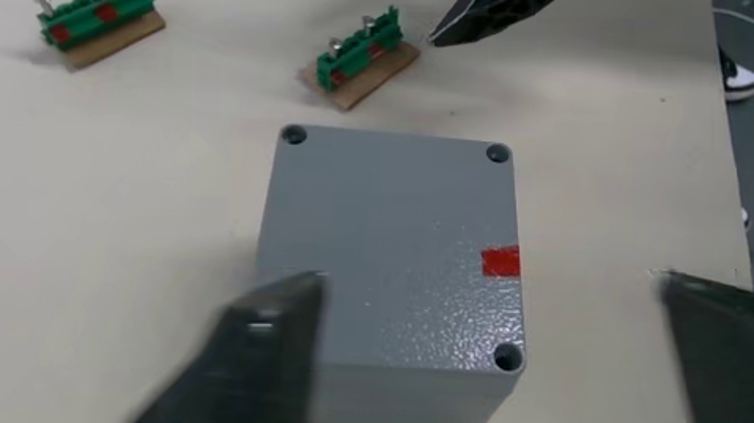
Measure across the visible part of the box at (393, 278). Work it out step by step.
True span ≈ 7.0 cm
Edges: (258, 273), (520, 284)
Span in the image = √((520 - 258)² + (284 - 273)²) = 262 px
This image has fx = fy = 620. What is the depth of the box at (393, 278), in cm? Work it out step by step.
Depth = focal length · true span / span in the image = 620 · 7.0 / 262 = 16.6 cm
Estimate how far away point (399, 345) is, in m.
0.156
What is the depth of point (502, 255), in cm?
17.4
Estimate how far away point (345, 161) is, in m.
0.182
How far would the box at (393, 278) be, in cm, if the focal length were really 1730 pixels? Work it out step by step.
Depth = focal length · true span / span in the image = 1730 · 7.0 / 262 = 46.2 cm
